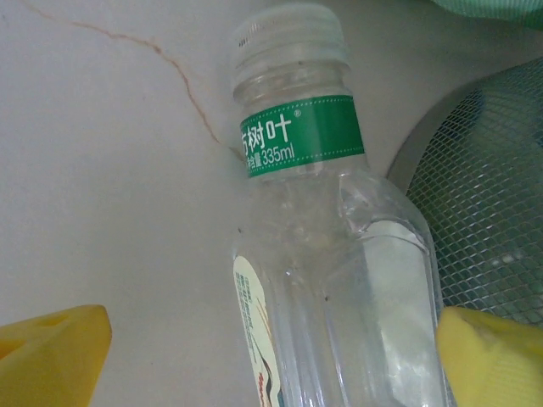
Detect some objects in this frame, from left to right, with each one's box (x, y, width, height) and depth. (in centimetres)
clear plastic bottle: [232, 3, 215, 404]; 9.4 cm
metal mesh basket: [408, 59, 135, 268]; 11.7 cm

